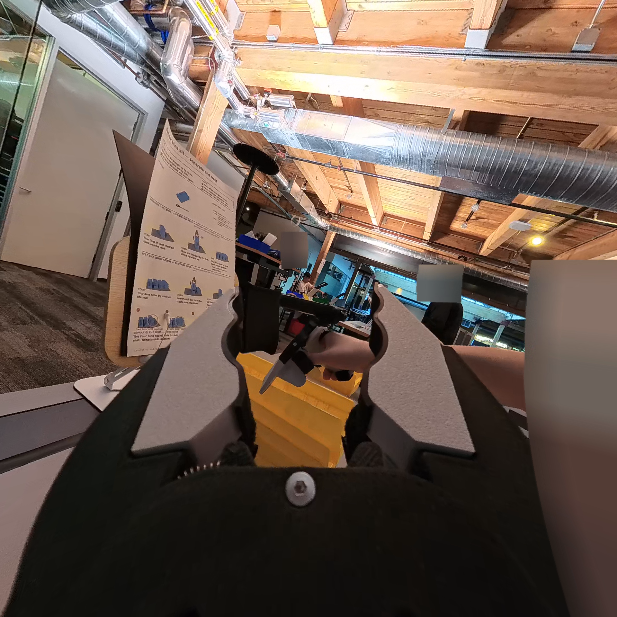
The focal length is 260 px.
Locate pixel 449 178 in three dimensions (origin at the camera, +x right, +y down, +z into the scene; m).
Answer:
(1.434, -1.323, 2.635)

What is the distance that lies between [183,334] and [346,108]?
367.2 cm

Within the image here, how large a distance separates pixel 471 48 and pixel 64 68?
12.976ft

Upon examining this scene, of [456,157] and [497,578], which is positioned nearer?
[497,578]

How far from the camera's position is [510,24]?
73.54 inches

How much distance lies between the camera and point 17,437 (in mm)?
387

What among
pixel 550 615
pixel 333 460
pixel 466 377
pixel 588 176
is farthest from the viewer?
pixel 588 176

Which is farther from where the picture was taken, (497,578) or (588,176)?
(588,176)

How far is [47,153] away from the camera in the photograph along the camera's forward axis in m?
2.93

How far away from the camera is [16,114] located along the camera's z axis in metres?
2.63

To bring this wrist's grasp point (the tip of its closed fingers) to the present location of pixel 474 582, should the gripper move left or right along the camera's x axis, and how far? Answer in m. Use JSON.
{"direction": "right", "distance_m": 0.026}

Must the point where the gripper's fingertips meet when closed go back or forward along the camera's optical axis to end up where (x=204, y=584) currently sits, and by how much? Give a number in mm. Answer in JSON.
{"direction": "back", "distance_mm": 113}

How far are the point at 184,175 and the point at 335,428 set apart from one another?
583 millimetres

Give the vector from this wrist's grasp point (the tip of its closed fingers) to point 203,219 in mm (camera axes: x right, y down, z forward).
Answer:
(-246, -194, 457)

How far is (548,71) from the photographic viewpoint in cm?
177.2

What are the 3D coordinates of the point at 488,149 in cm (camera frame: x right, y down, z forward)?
(153.9, -135.2, 220.7)

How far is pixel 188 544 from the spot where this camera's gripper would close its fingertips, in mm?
123

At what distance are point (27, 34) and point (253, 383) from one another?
4296 mm

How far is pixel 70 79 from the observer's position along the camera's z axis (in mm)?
2835

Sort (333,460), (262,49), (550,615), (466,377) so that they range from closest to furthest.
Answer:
(550,615)
(466,377)
(333,460)
(262,49)

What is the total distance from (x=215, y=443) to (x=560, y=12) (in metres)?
3.19

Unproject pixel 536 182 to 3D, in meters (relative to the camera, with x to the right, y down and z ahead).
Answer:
(1.910, -1.058, 2.171)

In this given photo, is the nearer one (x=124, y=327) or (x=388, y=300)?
(x=388, y=300)

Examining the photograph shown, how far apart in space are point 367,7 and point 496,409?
3394mm

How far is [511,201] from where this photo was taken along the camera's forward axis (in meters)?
2.53

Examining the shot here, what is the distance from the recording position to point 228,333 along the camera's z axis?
0.10 metres

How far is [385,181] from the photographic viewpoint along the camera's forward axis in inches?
193.55
